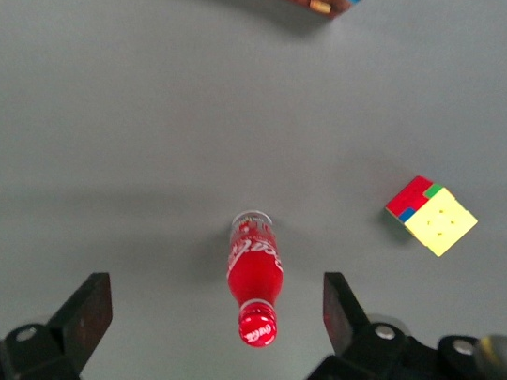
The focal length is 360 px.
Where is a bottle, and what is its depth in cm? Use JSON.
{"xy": [255, 276], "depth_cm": 31.2}
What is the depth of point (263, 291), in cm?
29.9
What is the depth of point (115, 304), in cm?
46.1
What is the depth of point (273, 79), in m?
0.409
